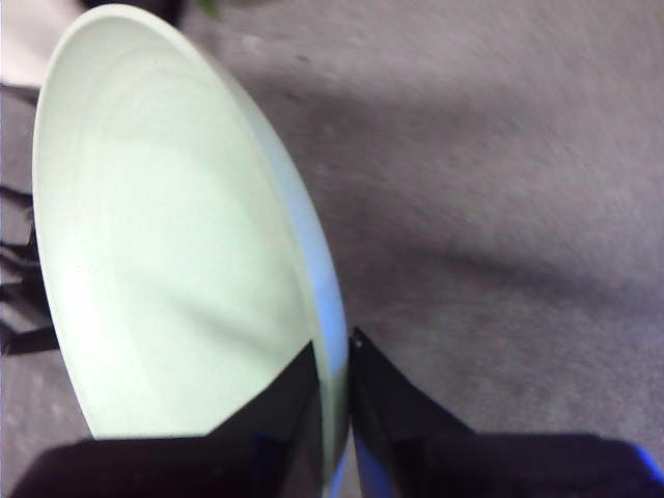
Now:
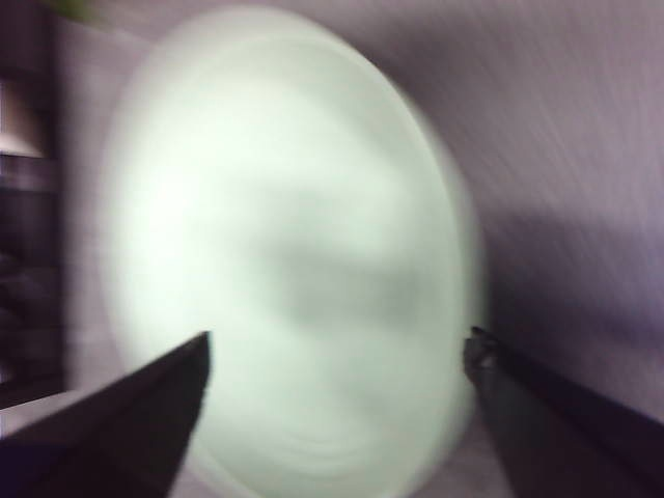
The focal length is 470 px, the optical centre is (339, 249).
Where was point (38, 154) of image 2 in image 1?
hidden
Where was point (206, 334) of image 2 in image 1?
on the gripper
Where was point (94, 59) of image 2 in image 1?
hidden
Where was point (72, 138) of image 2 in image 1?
hidden
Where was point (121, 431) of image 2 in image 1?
on the gripper
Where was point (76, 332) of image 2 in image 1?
hidden
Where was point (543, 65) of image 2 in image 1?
[594, 53]
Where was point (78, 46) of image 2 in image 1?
hidden
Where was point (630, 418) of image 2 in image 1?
on the gripper
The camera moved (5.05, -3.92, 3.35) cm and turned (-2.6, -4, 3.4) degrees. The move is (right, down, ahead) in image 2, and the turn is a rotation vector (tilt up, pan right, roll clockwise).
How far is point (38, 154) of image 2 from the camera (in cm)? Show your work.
Match in image 1: hidden, so can't triangulate
Depth by eye ≈ 32.2 cm
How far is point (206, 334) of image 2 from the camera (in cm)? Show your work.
Match in image 1: it moves with the camera, so can't triangulate
Depth by eye ≈ 13.3 cm
